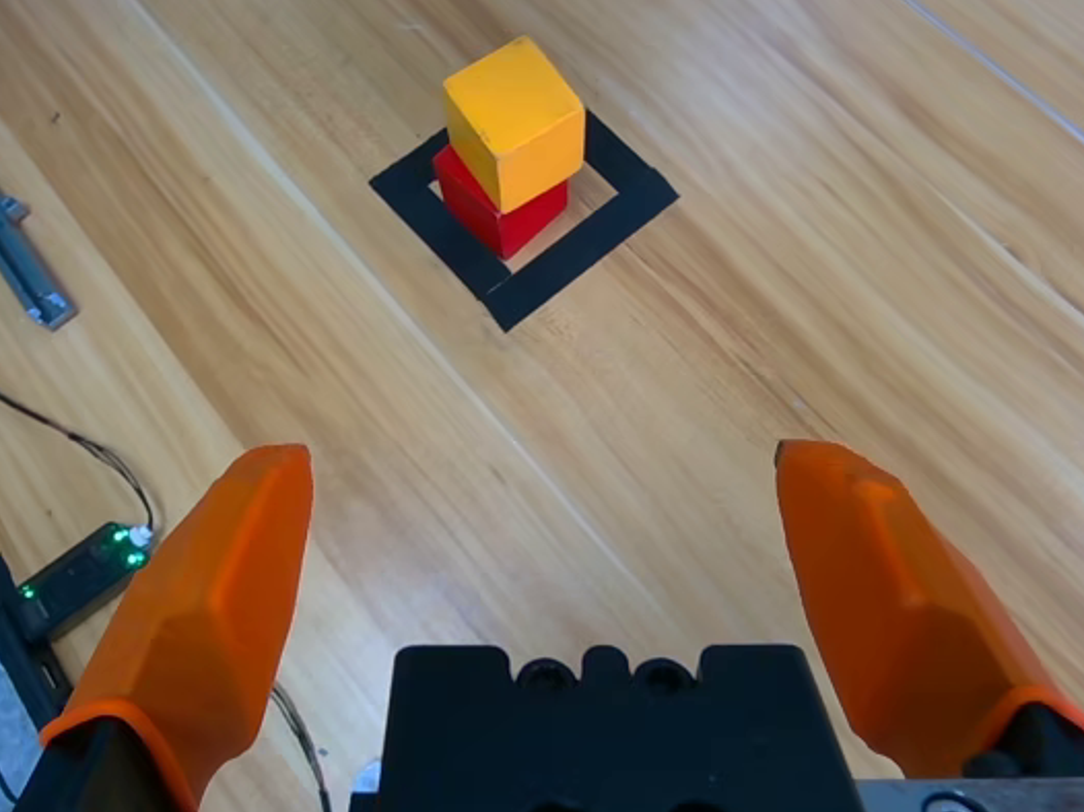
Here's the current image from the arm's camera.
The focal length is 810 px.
Quick check: is the yellow cube located at (x=516, y=118) less than 34 millimeters wide? True or false? Answer: false
Please state how far the yellow cube located at (x=516, y=118) has to travel left/right, up/down and forward/back, in directions relative to the camera, to get to the red cube located at (x=505, y=231). (Unit: millimeters) Use signs: + is right and up and forward. Answer: -4, -29, +50
